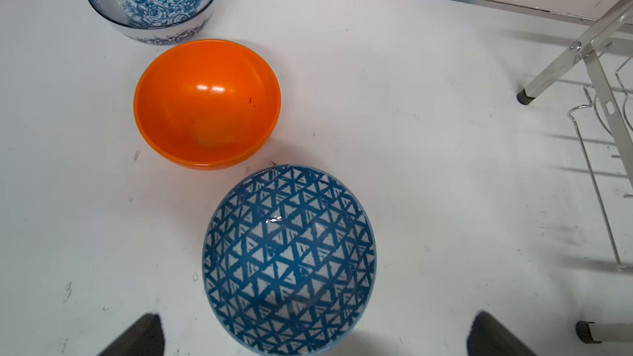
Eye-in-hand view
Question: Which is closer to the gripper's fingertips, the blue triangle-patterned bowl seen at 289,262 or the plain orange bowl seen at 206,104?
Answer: the blue triangle-patterned bowl

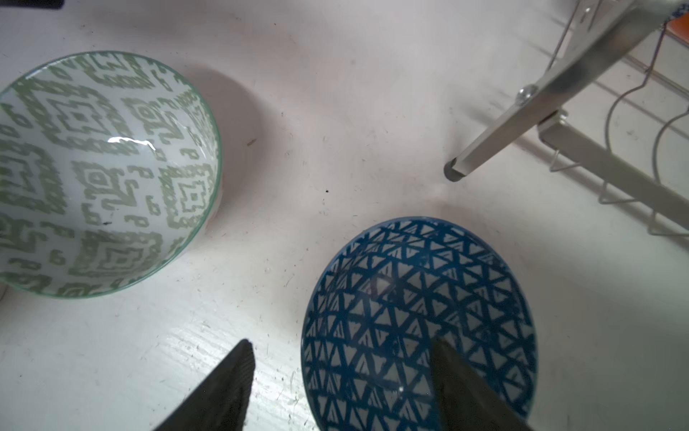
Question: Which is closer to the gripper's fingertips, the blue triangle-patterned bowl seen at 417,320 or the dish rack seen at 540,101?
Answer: the blue triangle-patterned bowl

